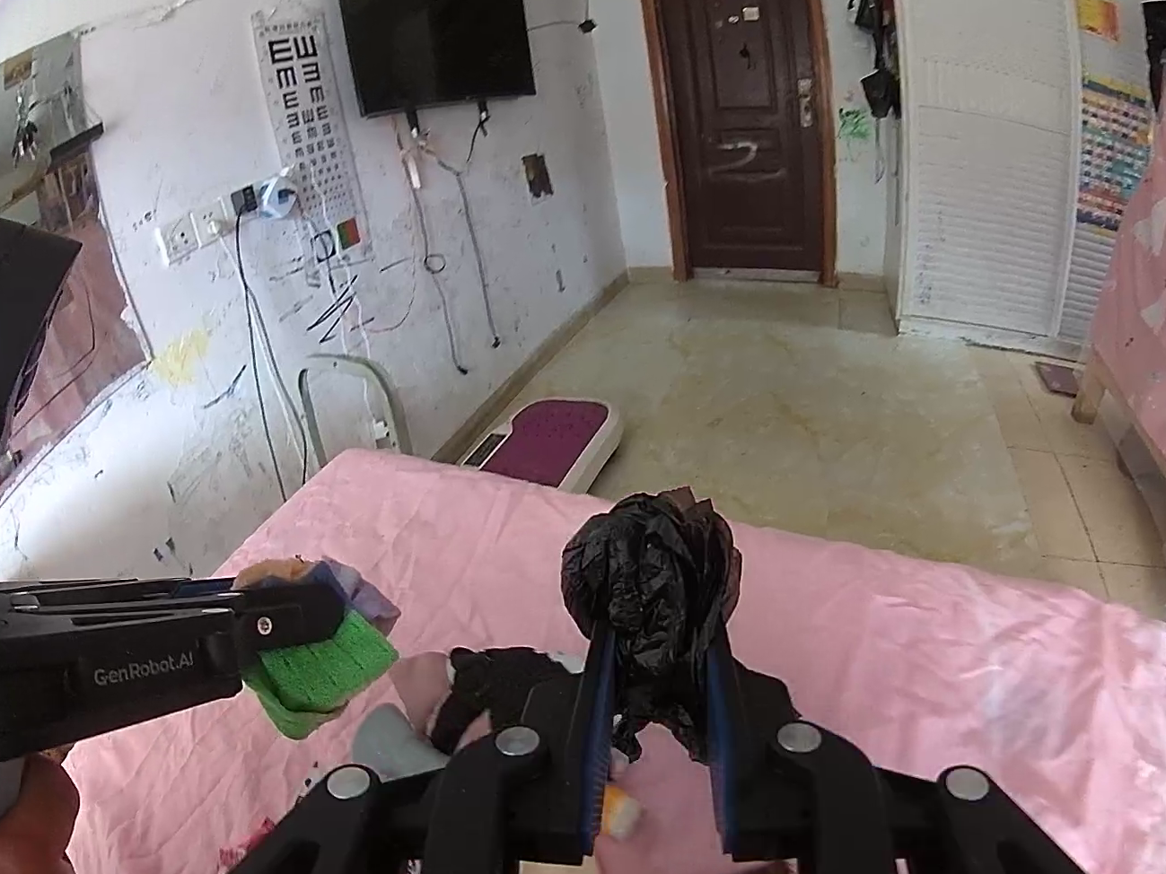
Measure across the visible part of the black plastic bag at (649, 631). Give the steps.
True size ≈ 5.0 cm
Endpoints: (647, 724), (653, 496)
Size in the image = √((653 - 647)² + (724 - 496)²) = 228 px
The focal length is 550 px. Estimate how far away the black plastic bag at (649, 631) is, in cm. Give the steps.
Distance = focal length × true size / size in the image = 550 × 5.0 / 228 = 12.1 cm
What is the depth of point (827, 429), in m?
1.687
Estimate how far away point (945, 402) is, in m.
1.739
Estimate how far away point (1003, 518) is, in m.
1.293
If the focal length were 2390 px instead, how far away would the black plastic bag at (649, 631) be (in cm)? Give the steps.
Distance = focal length × true size / size in the image = 2390 × 5.0 / 228 = 52.4 cm
